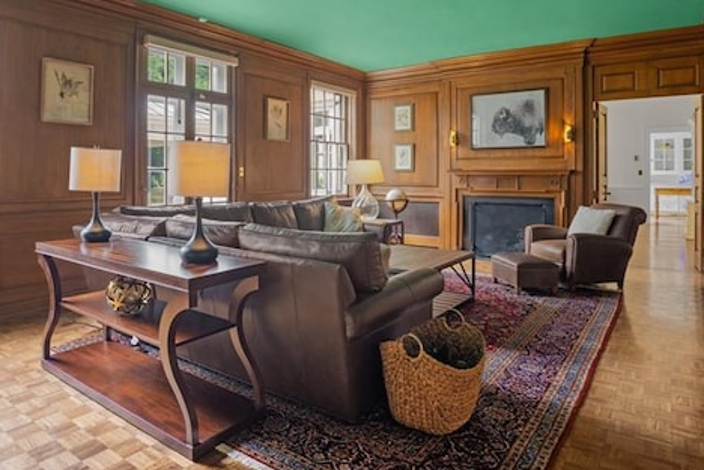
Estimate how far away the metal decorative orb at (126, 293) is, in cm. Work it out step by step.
Endpoints: (105, 295), (154, 295)
Real span: about 25.8 cm
Span in the image = 154 - 105 = 49 px
Focal length: about 480 px
Distance from the camera = focal length * real span / span in the image = 480 * 25.8 / 49 = 252.7 cm
